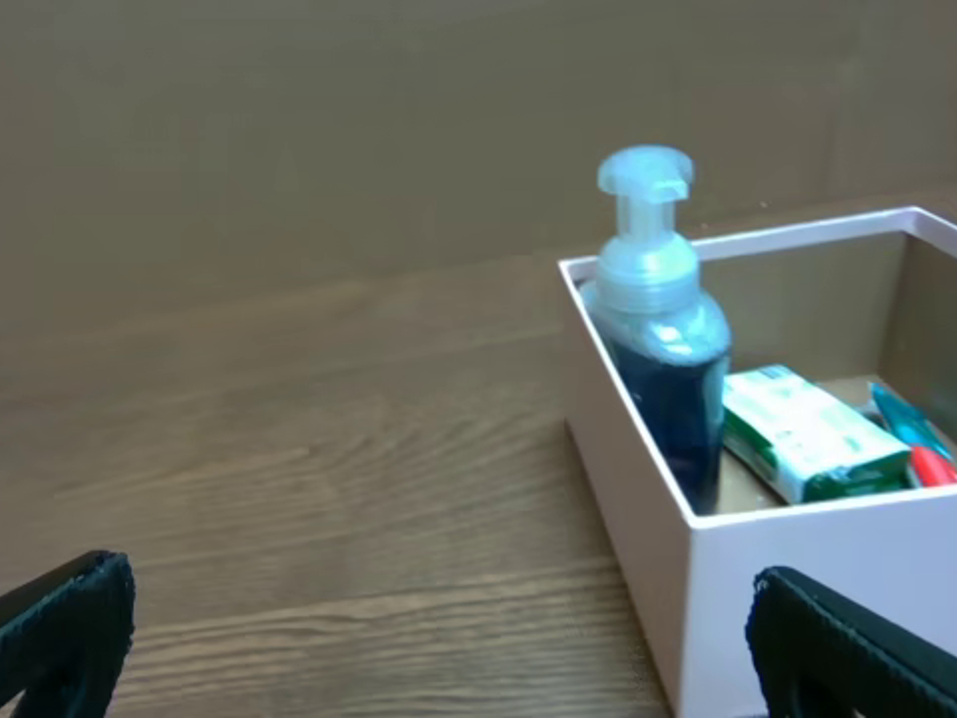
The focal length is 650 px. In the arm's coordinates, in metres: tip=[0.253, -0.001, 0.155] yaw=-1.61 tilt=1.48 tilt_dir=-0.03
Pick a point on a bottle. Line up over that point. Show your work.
Bottle: at (660, 322)
Where the gripper would land: below the image
Gap right in the image ≈ 0.084 m
Gap up in the image ≈ 0.169 m
Image right, in the arm's axes = (cos(yaw), sin(yaw)) = (cos(-1.61), sin(-1.61)) = (-0.039, -0.999)
Image up, in the arm's axes = (-sin(yaw), cos(yaw)) = (0.999, -0.039)
Move = gap right × image right + gap up × image up = 0.084 × (-0.039, -0.999) + 0.169 × (0.999, -0.039) = (0.166, -0.091) m
New position = tip + move = (0.253, -0.001) + (0.166, -0.091) = (0.419, -0.092) m
Distance to move = √(0.166² + (-0.091)²) = 0.189 m
Lined up before the move (within 0.02 m)? 0.189 ≥ 0.02, so no
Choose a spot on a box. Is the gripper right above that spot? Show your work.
Box: at (878, 296)
Where the gripper would land: below the image
Gap right in the image ≈ 0.227 m
Gap up in the image ≈ 0.253 m
Image right, in the arm's axes = (cos(yaw), sin(yaw)) = (cos(-1.61), sin(-1.61)) = (-0.039, -0.999)
Image up, in the arm's axes = (-sin(yaw), cos(yaw)) = (0.999, -0.039)
Move = gap right × image right + gap up × image up = 0.227 × (-0.039, -0.999) + 0.253 × (0.999, -0.039) = (0.244, -0.237) m
New position = tip + move = (0.253, -0.001) + (0.244, -0.237) = (0.497, -0.238) m
Distance to move = √(0.244² + (-0.237)²) = 0.340 m
Lined up (within 0.02 m)? 0.340 ≥ 0.02, so no
